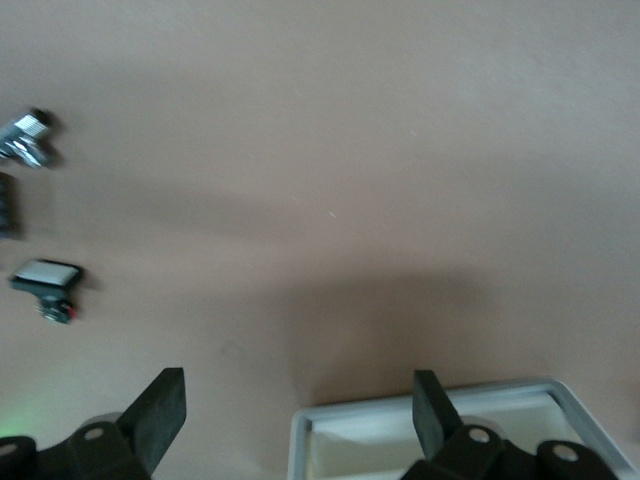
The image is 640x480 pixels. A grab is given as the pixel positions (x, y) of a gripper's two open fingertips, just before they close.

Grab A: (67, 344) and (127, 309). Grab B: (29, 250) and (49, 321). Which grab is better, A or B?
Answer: B

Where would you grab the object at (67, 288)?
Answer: [[52, 253], [62, 328]]

